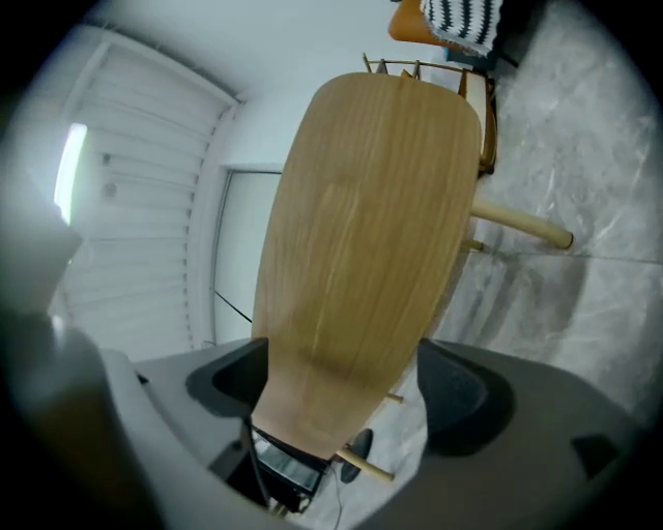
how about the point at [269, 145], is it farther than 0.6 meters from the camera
Yes.
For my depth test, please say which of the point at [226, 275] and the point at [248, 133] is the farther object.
point at [226, 275]
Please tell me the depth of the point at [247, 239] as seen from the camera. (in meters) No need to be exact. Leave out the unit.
1.7
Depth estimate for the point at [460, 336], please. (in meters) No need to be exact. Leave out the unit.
0.5
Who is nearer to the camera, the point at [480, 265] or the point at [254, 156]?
point at [480, 265]
